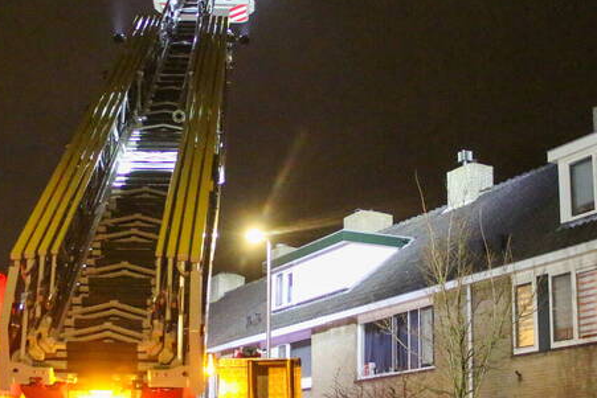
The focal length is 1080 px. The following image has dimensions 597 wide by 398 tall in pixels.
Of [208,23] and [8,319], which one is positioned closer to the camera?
[8,319]

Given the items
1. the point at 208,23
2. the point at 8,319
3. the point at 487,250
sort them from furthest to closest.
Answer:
the point at 487,250, the point at 208,23, the point at 8,319

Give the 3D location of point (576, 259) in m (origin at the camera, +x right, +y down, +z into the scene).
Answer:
(4.78, 1.06, 18.97)

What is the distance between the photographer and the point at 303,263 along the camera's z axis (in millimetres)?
29476

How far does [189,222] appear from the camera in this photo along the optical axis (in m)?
6.94

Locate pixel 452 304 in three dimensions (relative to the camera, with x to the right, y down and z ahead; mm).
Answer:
(2875, 1994, 20517)

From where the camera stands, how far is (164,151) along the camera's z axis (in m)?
8.74

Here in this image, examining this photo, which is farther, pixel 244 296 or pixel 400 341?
pixel 244 296

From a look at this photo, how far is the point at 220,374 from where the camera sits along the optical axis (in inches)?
306

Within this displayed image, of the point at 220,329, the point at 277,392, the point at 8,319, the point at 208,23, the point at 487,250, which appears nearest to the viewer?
the point at 8,319

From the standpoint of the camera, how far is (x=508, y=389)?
20.1 metres

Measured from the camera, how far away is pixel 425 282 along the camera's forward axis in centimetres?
2204

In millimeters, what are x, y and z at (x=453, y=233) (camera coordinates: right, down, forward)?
(3226, 724, 22870)

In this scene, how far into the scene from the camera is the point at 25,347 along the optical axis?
252 inches

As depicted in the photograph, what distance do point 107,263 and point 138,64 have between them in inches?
138

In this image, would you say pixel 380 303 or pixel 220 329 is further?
pixel 220 329

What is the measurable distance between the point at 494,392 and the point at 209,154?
44.1 feet

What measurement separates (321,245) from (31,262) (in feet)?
71.8

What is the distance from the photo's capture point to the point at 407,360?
23.3 metres

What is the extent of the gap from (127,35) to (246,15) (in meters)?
2.77

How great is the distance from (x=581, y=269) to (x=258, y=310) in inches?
602

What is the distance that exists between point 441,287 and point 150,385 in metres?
12.8

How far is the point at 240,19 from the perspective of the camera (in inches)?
537
